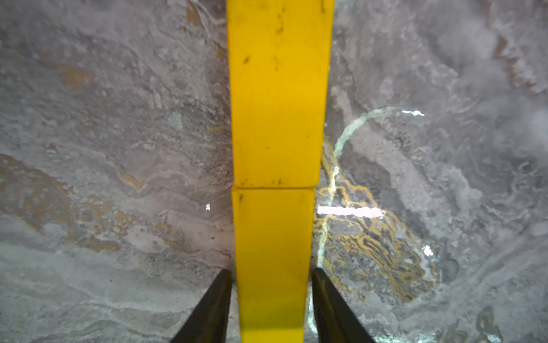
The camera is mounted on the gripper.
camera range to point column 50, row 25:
6.3 centimeters
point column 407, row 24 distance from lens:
6.7 centimeters
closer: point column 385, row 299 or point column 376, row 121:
Point column 376, row 121
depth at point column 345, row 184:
8.4 centimeters
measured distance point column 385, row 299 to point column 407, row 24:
12.1 centimeters
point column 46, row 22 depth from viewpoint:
6.3 centimeters
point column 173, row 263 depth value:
9.2 centimeters
